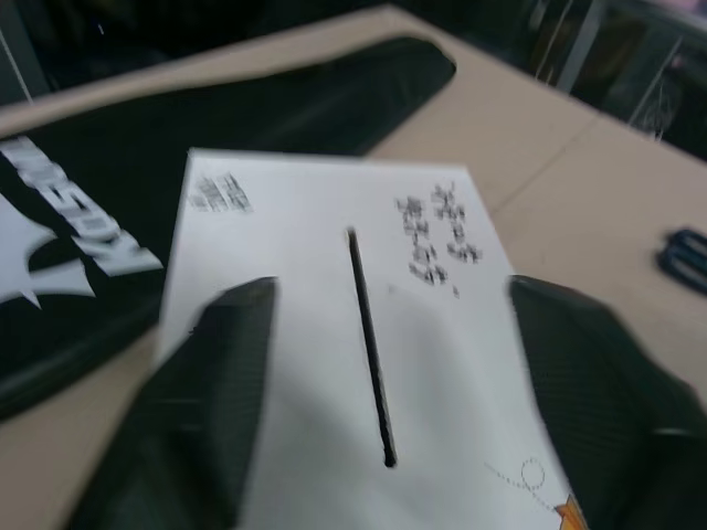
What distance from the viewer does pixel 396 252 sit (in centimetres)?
17.0

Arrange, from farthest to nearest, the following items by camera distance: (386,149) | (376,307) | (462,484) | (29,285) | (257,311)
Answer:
(386,149) > (29,285) > (376,307) > (462,484) > (257,311)

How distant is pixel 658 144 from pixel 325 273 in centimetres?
60.3

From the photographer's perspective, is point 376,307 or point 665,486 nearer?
point 665,486

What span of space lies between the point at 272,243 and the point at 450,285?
68 mm

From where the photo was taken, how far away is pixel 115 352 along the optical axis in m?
0.265

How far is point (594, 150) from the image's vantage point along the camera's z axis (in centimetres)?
53.2

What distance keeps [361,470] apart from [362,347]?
3.7 cm

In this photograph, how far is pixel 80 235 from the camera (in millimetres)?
299

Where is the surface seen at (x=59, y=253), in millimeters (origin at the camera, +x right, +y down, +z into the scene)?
(-196, -10, 289)

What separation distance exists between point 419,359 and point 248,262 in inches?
2.64

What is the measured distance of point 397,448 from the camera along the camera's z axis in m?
0.120

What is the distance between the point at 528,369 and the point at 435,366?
4.6 cm

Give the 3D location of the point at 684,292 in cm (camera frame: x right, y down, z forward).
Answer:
(29.5, 2.1, 38.8)

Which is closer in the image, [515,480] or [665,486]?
[665,486]

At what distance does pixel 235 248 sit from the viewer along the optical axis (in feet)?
0.515

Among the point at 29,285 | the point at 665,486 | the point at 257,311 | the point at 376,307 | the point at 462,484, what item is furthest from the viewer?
the point at 29,285

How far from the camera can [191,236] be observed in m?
0.160

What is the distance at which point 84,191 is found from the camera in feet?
1.067

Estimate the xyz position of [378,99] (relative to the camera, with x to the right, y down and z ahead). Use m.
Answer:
(0.027, -0.187, 0.485)

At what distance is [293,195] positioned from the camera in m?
0.180

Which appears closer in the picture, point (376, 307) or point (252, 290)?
point (252, 290)

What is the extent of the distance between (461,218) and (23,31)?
0.692m
